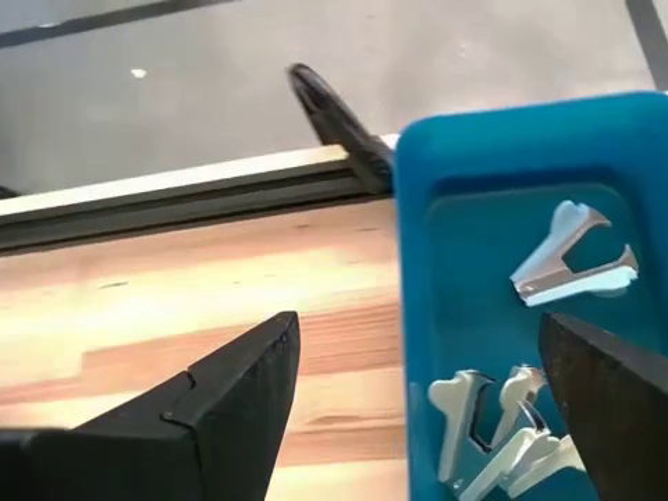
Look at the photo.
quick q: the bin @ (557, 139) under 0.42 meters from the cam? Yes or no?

yes

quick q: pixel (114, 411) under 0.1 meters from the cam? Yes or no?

yes

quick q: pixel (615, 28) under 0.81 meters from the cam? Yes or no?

no

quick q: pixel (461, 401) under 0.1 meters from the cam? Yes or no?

no

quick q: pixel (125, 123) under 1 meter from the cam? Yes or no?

no

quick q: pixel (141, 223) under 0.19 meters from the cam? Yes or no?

no

